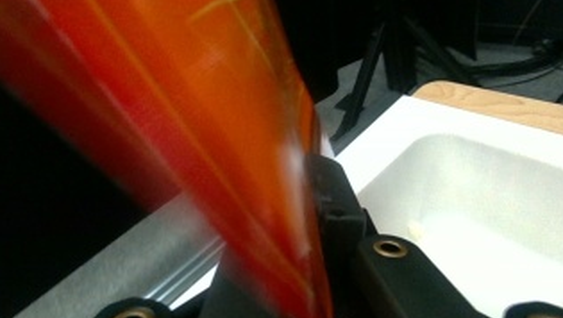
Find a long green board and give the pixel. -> I'd need a view that shows the long green board, and this one doesn't.
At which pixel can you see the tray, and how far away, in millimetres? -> [508, 215], 286 mm
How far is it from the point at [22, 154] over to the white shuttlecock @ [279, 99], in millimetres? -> This image doesn't seem to have a white shuttlecock in it.
